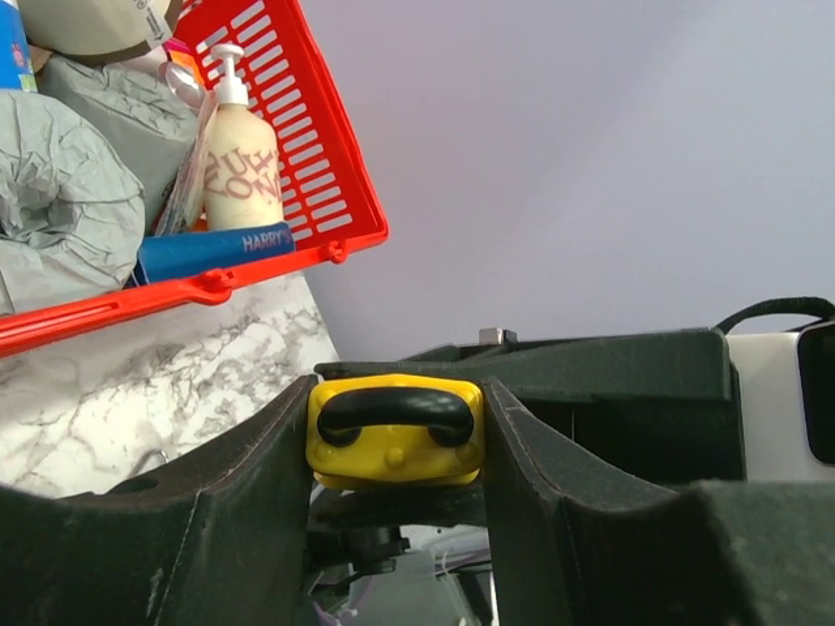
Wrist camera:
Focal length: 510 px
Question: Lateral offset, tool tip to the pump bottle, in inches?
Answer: left 6.6

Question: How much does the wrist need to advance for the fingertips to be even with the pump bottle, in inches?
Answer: 13.3

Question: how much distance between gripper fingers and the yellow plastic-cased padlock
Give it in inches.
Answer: 1.1

